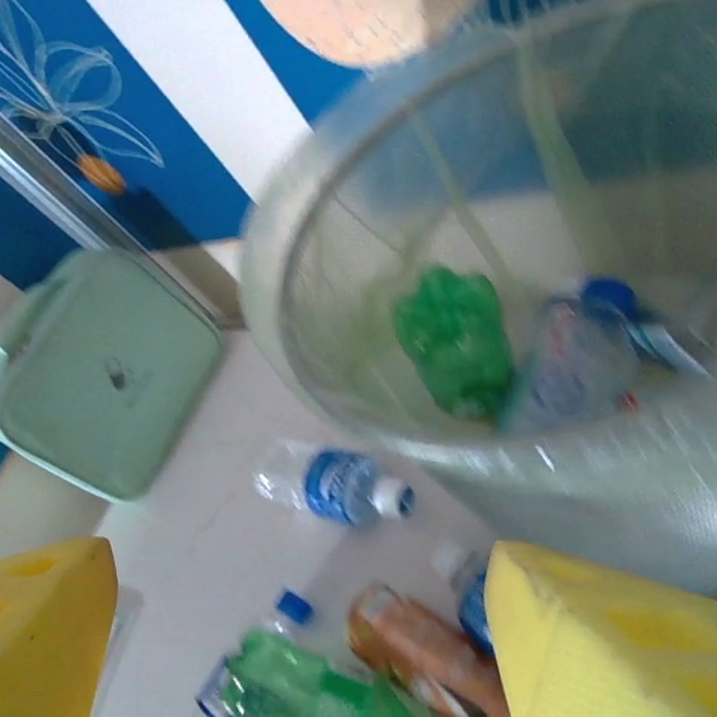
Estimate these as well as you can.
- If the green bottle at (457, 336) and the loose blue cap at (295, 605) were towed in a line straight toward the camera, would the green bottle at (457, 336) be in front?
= yes
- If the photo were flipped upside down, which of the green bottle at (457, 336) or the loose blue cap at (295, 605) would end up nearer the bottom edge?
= the green bottle
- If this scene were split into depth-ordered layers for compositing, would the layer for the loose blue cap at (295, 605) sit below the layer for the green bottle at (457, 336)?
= yes
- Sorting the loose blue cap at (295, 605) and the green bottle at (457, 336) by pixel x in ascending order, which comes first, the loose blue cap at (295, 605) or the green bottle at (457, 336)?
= the loose blue cap
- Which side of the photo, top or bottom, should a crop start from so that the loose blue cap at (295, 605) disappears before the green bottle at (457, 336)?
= bottom
